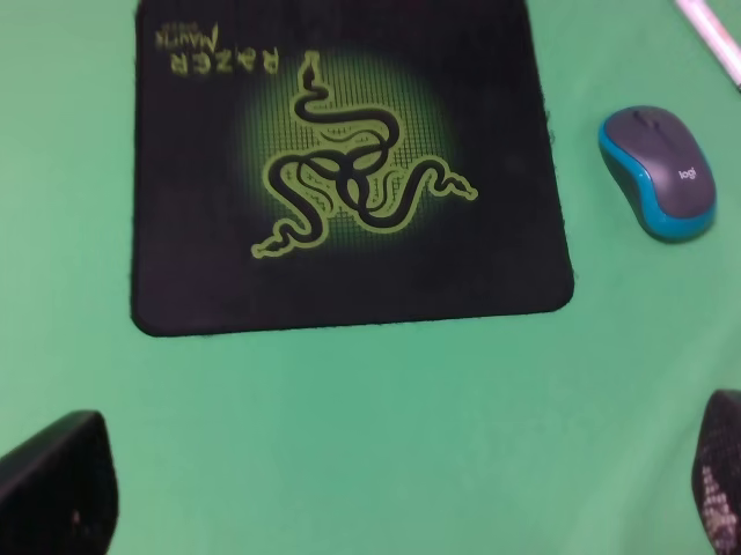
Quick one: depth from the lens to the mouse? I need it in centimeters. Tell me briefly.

44.9 cm from the camera.

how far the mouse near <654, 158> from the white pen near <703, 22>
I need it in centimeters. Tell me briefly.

Looks like 14.1 cm.

